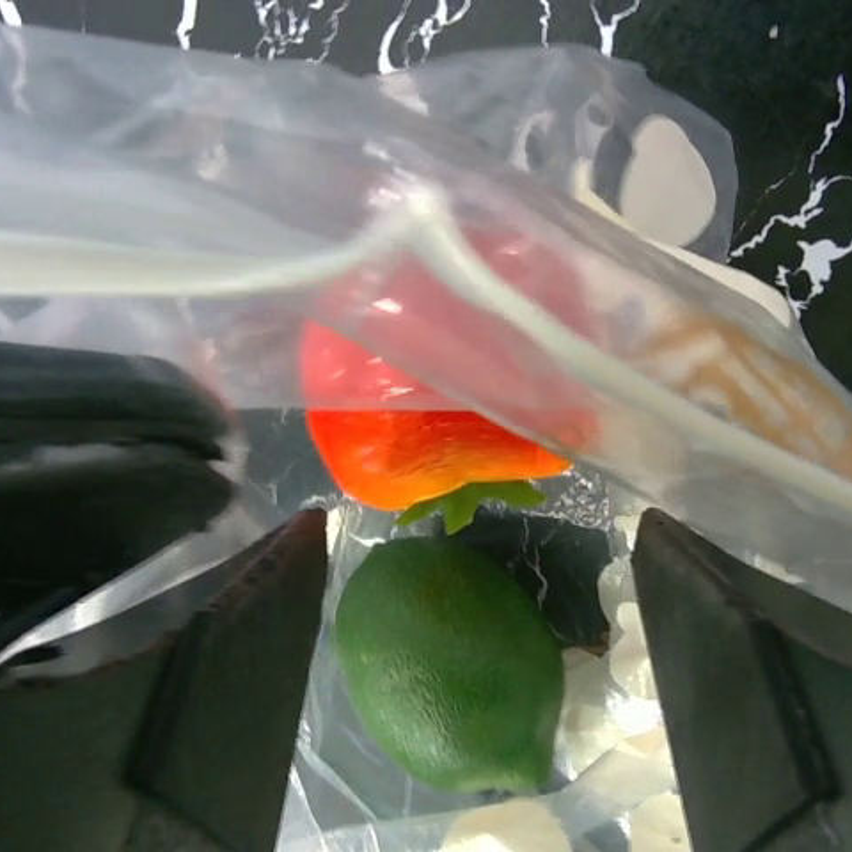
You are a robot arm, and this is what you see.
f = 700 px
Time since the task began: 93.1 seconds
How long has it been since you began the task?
93.1 seconds
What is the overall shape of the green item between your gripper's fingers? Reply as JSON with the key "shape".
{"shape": "oval"}
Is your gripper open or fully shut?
Open
How far ahead along the tool axis is the whitish zip strip at (648, 393) from the TCP? Answer in a sentence.
Along the gripper's pointing direction, the whitish zip strip at (648, 393) lies ahead of the fingertips by 2.7 cm.
how far from the green lime at (449, 666) are the gripper tips right now
Answer in a sentence.
The distance separating the green lime at (449, 666) from the fingertips is 6.8 cm.
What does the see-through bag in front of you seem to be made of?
It seems to be made of clear, flexible plastic.
